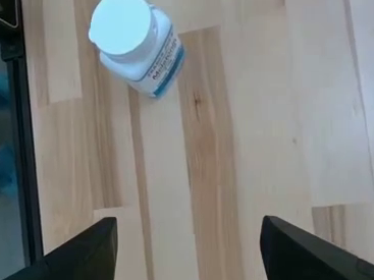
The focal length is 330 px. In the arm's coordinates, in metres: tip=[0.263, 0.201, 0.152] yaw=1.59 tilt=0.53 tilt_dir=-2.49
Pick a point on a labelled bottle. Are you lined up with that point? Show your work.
Labelled bottle: at (133, 41)
Going straight down, the gripper lands at: (240, 211)
Error right in the picture ≈ -0.052 m
Error up in the picture ≈ 0.104 m
Picture right, in the arm's axes = (cos(yaw), sin(yaw)) = (cos(1.59), sin(1.59)) = (-0.019, 1.000)
Picture up, in the arm's axes = (-sin(yaw), cos(yaw)) = (-1.000, -0.019)
Move = error right · picture right + error up · picture up = -0.052 · (-0.019, 1.000) + 0.104 · (-1.000, -0.019) = (-0.103, -0.054) m
New position = tip + move = (0.263, 0.201) + (-0.103, -0.054) = (0.160, 0.147) m
Length of the move = √((-0.103)² + (-0.054)²) = 0.116 m
Lined up (within 0.02 m)? 0.116 ≥ 0.02, so no
